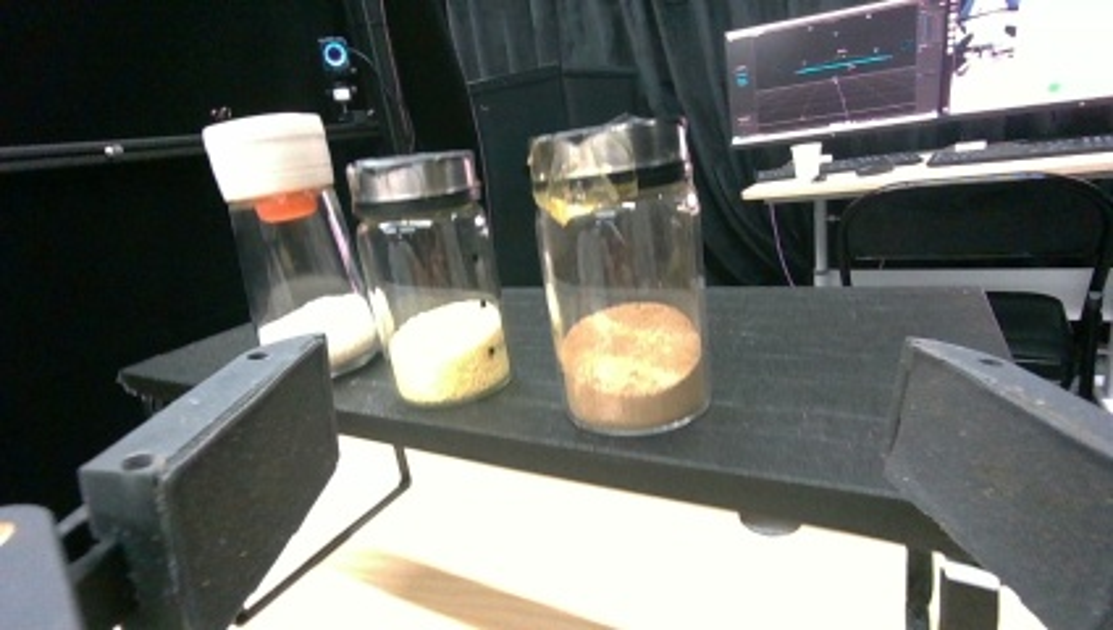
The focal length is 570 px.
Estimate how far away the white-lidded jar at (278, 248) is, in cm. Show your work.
Actual size ~ 5.3 cm
Edges: (240, 259), (344, 231)
Apparent size = sqrt((344 - 240)**2 + (259 - 231)**2) = 108 px
Distance from the camera = focal length * actual size / apparent size = 570 * 5.3 / 108 = 28.0 cm
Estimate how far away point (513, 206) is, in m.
1.839
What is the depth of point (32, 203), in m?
1.001
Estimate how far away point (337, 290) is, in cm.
30.0
